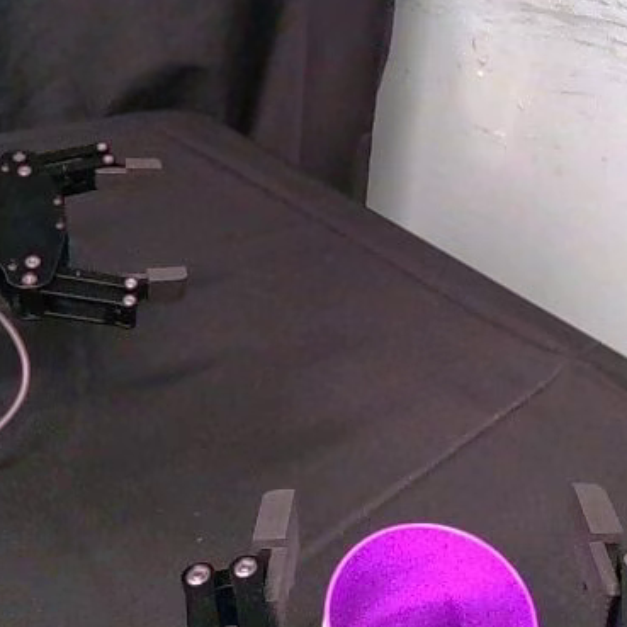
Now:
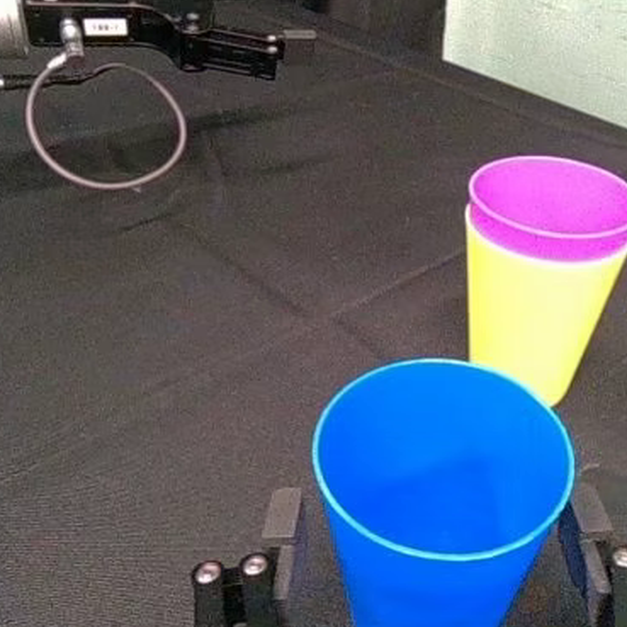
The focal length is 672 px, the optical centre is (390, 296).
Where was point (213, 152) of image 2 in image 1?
[83, 351]
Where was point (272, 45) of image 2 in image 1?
[131, 292]
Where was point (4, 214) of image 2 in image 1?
out of view
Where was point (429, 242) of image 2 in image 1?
[315, 505]
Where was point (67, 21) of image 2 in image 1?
out of view
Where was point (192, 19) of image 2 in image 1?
[31, 266]
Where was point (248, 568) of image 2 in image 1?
on the gripper
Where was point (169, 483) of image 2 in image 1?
out of view
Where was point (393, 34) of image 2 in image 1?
[322, 148]
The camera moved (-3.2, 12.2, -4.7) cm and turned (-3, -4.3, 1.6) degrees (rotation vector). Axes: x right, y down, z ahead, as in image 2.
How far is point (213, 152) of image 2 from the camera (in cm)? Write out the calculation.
Match in image 1: (83, 351)
Lens distortion: small
With the camera's turn undone = (83, 351) rotated by (3, 4.3, -1.6) degrees = (144, 322)
Disparity in y = 322 - 152 = 170 px
Pixels from centre = 322 - 296 = 26 px
Depth = (focal length * move down - pixels from centre * move ahead) / disparity = (672 * 12.2 - 26 * (-4.7)) / 170 = (8198.4 - (-122.2)) / 170 = 8320.6 / 170 = 48.9 cm
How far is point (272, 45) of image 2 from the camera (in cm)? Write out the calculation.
Match in image 1: (131, 292)
Lens distortion: small
With the camera's turn undone = (131, 292) rotated by (3, 4.3, -1.6) degrees = (187, 264)
Disparity in y = 264 - 45 = 219 px
Pixels from centre = 264 - 296 = -32 px
Depth = (focal length * move down - pixels from centre * move ahead) / disparity = (672 * 12.2 - (-32) * (-4.7)) / 219 = (8198.4 - 150.4) / 219 = 8048 / 219 = 36.7 cm
